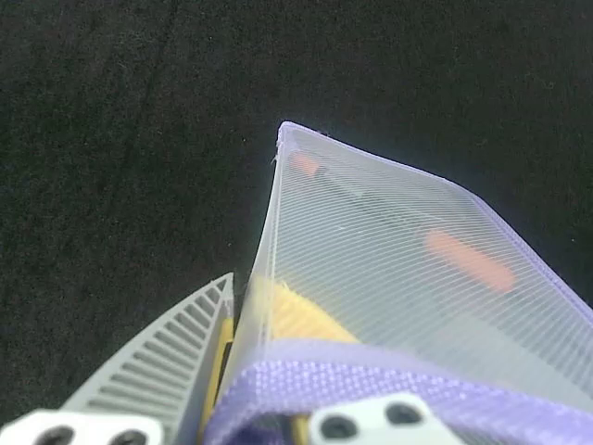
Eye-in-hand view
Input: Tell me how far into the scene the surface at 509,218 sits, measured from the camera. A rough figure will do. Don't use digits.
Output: twenty-eight centimetres
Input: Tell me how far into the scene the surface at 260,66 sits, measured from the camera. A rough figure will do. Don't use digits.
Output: twenty-six centimetres
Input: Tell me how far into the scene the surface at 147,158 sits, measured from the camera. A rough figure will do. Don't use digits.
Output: twenty-five centimetres
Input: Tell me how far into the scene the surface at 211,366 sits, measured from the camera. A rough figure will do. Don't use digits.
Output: ten centimetres
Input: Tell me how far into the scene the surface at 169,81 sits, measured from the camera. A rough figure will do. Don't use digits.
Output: twenty-five centimetres
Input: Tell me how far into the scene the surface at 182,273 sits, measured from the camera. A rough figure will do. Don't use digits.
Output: twenty-five centimetres
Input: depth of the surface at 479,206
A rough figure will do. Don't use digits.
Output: twenty-seven centimetres
